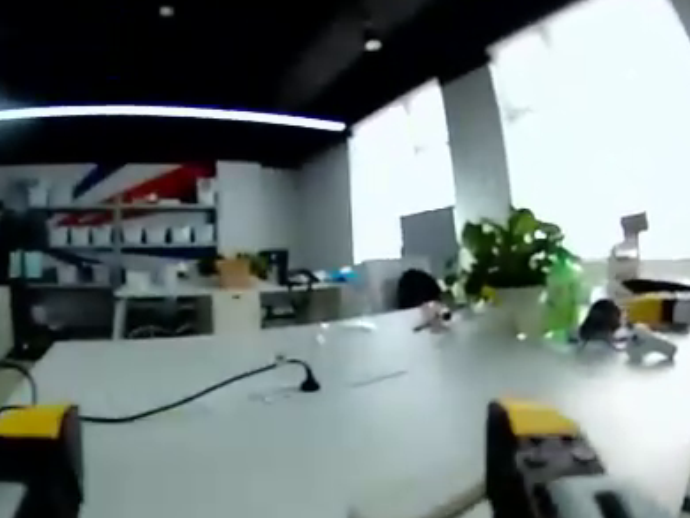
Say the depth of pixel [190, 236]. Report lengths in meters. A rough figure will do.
4.72
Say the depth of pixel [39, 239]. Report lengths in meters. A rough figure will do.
2.93
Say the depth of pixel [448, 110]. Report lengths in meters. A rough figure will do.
3.14
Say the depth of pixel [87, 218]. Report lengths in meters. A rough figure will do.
4.13
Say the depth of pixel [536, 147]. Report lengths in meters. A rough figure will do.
2.46
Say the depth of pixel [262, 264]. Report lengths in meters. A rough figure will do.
3.24
